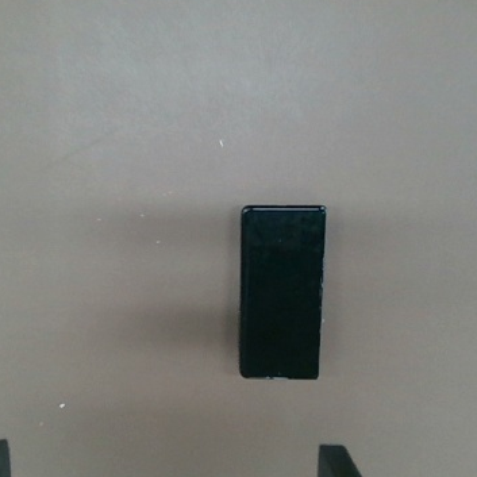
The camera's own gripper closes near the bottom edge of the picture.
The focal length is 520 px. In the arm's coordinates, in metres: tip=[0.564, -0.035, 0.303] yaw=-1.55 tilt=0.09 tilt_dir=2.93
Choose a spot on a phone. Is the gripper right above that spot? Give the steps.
Phone: pixel (283, 235)
Where the gripper would land: (194, 263)
Gap right in the picture ~ 0.076 m
Gap up in the picture ~ 0.025 m
Picture right, in the arm's axes = (cos(yaw), sin(yaw)) = (cos(-1.55), sin(-1.55)) = (0.021, -1.000)
Picture up, in the arm's axes = (-sin(yaw), cos(yaw)) = (1.000, 0.021)
Move = gap right * picture right + gap up * picture up = 0.076 * (0.021, -1.000) + 0.025 * (1.000, 0.021) = (0.027, -0.075) m
New position = tip + move = (0.564, -0.035) + (0.027, -0.075) = (0.591, -0.110) m
Distance to move = sqrt(0.027**2 + (-0.075)**2) = 0.080 m
Lined up (within 0.02 m)? 0.080 >= 0.02, so no
